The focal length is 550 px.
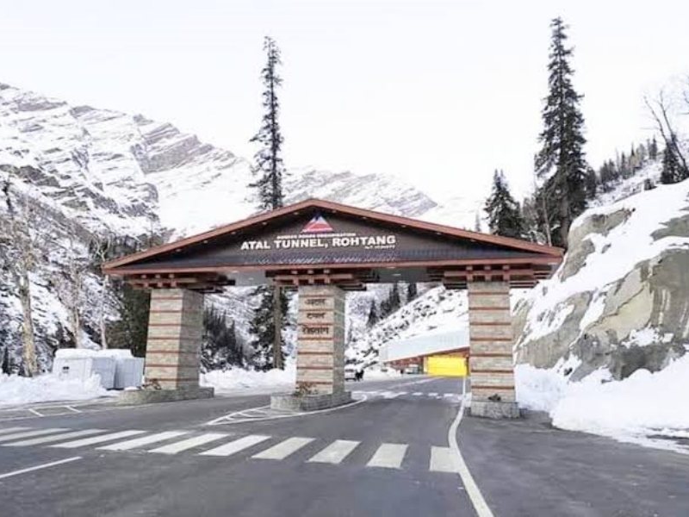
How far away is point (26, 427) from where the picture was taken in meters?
12.6

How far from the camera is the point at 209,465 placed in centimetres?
829

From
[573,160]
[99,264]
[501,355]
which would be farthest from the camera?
[573,160]

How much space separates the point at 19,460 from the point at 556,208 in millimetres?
52086

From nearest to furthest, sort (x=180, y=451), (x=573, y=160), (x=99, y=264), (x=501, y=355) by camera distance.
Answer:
(x=180, y=451) < (x=501, y=355) < (x=99, y=264) < (x=573, y=160)

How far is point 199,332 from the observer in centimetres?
2590

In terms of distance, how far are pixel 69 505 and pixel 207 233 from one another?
1818cm

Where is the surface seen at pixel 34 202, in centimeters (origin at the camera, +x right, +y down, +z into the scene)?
(-2259, -405, 3975)

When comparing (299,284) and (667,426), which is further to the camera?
(299,284)

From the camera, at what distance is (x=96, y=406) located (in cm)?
1982

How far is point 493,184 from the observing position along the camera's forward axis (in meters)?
71.1

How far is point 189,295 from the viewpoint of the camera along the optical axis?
981 inches

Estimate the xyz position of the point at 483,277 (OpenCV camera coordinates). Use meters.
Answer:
(5.31, 0.74, 21.34)

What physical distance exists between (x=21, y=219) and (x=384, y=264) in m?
25.6

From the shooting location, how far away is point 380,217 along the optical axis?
22.1 m

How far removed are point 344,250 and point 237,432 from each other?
36.7 ft

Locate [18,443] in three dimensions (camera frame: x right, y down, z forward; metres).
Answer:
(-6.06, 3.43, 10.11)

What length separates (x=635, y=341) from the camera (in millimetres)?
22448

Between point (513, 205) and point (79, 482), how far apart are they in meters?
69.5

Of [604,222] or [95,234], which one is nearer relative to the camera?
[604,222]

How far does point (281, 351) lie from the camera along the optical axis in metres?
46.5

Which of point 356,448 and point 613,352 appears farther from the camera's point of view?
point 613,352

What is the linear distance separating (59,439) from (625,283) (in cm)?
2312
